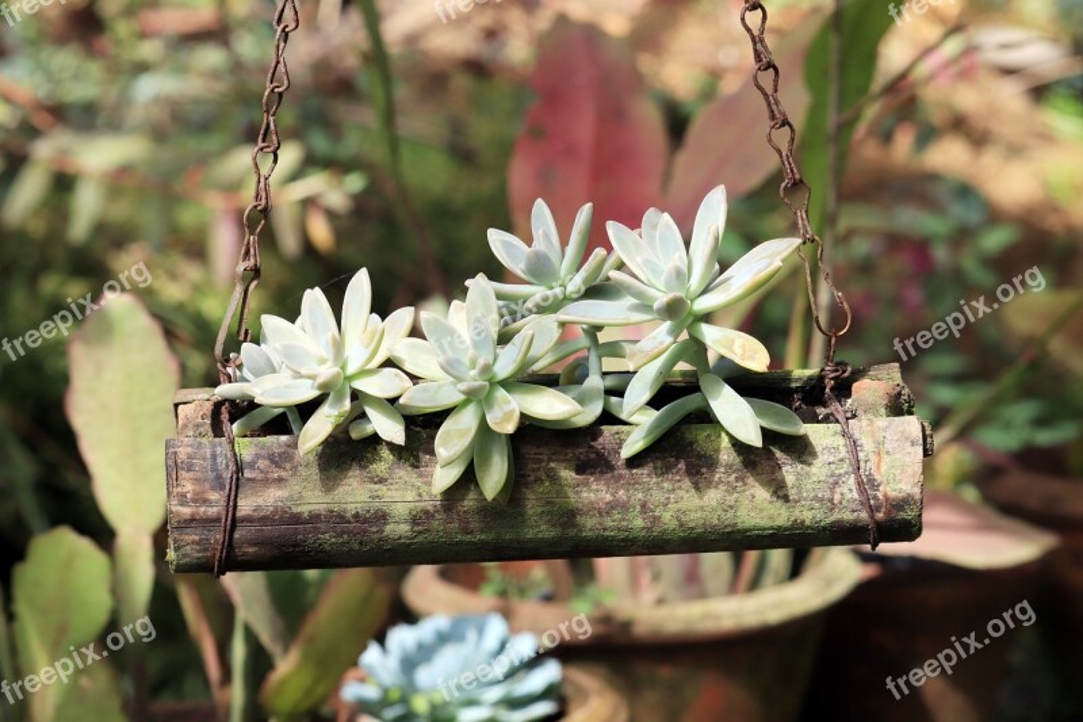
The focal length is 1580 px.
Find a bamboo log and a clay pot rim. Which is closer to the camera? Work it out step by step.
Bamboo log: pixel (551, 491), depth ~ 60.0 cm
Clay pot rim: pixel (654, 618), depth ~ 89.2 cm
Depths: 60.0 < 89.2
Closer to the camera: bamboo log
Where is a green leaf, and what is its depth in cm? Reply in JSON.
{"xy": [122, 411], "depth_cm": 81.1}
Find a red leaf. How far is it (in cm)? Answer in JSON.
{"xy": [586, 134], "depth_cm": 98.2}
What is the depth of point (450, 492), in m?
0.598
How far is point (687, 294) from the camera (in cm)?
59.2
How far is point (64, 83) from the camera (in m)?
1.202
